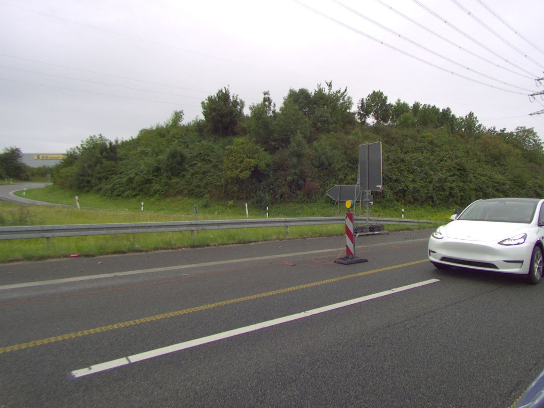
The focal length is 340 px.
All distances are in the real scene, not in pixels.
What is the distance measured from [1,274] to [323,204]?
28.7m

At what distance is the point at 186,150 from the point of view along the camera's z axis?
4296 cm

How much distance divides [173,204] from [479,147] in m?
47.9

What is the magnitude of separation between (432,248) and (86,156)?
4654cm

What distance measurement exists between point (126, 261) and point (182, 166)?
31387 millimetres

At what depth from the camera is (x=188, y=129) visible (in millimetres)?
48712

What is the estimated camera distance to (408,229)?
17.3 meters

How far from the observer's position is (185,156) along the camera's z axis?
38006mm

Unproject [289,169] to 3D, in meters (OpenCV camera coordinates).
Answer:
(1.82, -3.46, 35.35)

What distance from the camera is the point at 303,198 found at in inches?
1339

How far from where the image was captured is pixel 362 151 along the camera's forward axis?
15.0 m

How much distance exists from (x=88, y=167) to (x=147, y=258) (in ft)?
134

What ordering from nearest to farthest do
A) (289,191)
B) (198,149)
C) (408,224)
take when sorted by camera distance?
(408,224)
(289,191)
(198,149)

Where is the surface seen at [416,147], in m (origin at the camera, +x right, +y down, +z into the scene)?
(16.59, -6.27, 38.11)

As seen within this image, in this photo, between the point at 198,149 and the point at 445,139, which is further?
the point at 445,139

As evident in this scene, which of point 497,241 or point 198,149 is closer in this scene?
point 497,241

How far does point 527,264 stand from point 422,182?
31832 millimetres

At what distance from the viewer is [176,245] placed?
34.4 feet

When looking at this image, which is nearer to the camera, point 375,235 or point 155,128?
point 375,235

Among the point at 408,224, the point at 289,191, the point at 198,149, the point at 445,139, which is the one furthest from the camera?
the point at 445,139

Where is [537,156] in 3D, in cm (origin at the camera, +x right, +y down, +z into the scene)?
(5410, -922, 6670)

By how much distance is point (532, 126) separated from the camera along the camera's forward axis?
6976cm

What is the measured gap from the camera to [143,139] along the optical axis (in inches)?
2018
